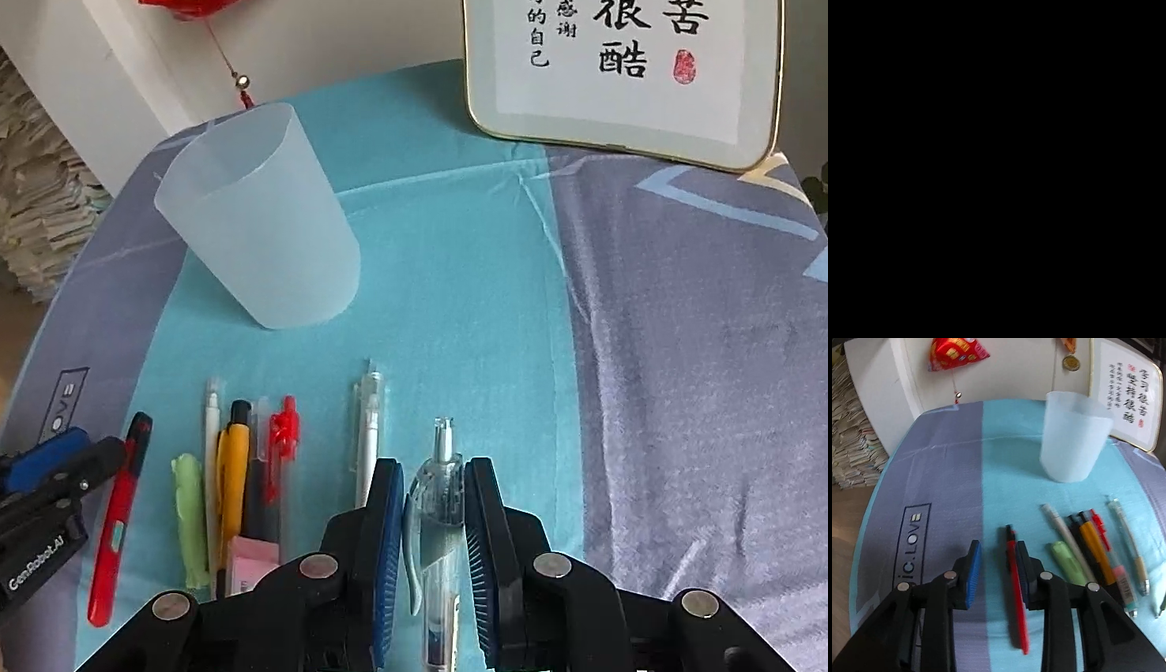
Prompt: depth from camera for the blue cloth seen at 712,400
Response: 0.169 meters.

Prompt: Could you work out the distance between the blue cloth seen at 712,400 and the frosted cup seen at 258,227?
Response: 0.201 meters.

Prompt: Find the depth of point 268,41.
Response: 0.572 meters.

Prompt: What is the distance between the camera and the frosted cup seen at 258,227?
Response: 0.194 meters.

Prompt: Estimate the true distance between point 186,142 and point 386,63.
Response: 0.298 meters.

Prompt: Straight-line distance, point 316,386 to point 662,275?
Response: 0.173 meters.

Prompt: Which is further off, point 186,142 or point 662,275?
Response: Point 186,142.

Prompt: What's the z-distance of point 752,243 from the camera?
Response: 0.202 meters.

